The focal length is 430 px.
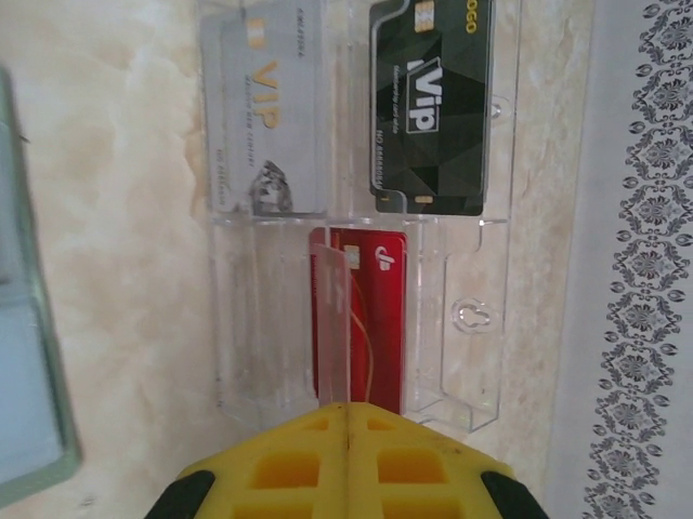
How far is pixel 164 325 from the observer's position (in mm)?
194

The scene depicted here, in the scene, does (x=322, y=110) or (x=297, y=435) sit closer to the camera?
(x=297, y=435)

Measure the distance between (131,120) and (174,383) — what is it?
0.390 feet

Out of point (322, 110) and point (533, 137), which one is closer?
point (322, 110)

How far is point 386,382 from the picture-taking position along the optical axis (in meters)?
0.192

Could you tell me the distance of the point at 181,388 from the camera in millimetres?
203

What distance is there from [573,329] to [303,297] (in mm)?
421

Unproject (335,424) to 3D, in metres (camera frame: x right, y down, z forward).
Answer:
(-0.002, 0.030, 0.079)

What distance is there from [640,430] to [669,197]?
26.4 cm

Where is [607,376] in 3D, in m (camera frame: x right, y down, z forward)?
(0.310, 0.134, 0.500)

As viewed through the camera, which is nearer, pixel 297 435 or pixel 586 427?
pixel 297 435

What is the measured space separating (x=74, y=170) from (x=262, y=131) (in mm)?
75

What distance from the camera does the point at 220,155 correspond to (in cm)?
19.3

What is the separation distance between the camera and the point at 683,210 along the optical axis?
1.433ft

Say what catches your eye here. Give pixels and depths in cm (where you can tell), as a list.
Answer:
- red card [384,314]: 18.7 cm
- clear tray [476,314]

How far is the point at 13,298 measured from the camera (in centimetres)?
15.0

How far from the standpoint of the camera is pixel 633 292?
0.474 metres

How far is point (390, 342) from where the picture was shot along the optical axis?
188mm
